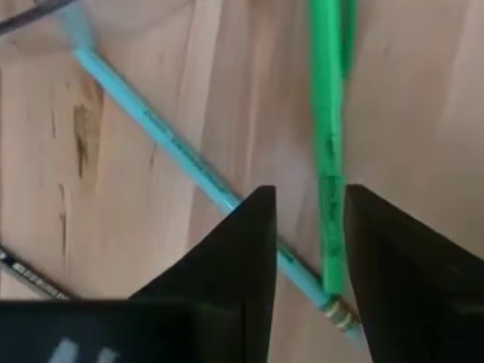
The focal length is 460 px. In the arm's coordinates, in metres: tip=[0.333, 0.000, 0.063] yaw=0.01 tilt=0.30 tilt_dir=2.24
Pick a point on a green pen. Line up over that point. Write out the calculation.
Green pen: pixel (327, 82)
Spot straight below the gripper: (331, 152)
Gap right in the picture ≈ -0.002 m
Gap up in the picture ≈ 0.026 m
Picture right, in the arm's axes = (cos(yaw), sin(yaw)) = (cos(0.01), sin(0.01)) = (1.000, 0.010)
Picture up, in the arm's axes = (-sin(yaw), cos(yaw)) = (-0.010, 1.000)
Move = gap right × picture right + gap up × picture up = -0.002 × (1.000, 0.010) + 0.026 × (-0.010, 1.000) = (-0.002, 0.026) m
Goal = tip + move = (0.333, 0.000) + (-0.002, 0.026) = (0.331, 0.026) m
Distance to move = √((-0.002)² + 0.026²) = 0.026 m
Lined up before the move (within 0.02 m)? 0.026 ≥ 0.02, so no
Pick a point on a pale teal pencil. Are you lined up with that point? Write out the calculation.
Pale teal pencil: pixel (176, 153)
Spot straight below the gripper: (331, 152)
Gap right in the picture ≈ -0.062 m
Gap up in the picture ≈ -0.003 m
Picture right, in the arm's axes = (cos(yaw), sin(yaw)) = (cos(0.01), sin(0.01)) = (1.000, 0.010)
Picture up, in the arm's axes = (-sin(yaw), cos(yaw)) = (-0.010, 1.000)
Move = gap right × picture right + gap up × picture up = -0.062 × (1.000, 0.010) + (-0.003) × (-0.010, 1.000) = (-0.062, -0.004) m
Goal = tip + move = (0.333, 0.000) + (-0.062, -0.004) = (0.271, -0.004) m
Distance to move = √((-0.062)² + (-0.004)²) = 0.062 m
Lined up (within 0.02 m)? 0.062 ≥ 0.02, so no
